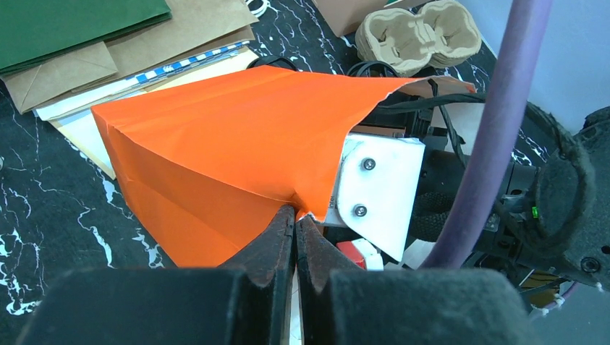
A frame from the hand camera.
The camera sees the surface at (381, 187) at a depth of 13.1 cm.
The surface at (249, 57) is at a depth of 47.2 cm.
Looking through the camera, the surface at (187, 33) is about 40.6 cm away.
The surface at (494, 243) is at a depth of 17.6 cm.
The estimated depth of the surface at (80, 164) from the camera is 37.2 cm.
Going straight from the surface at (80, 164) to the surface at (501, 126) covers 44.0 cm.
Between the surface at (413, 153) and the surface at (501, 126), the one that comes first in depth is the surface at (501, 126).
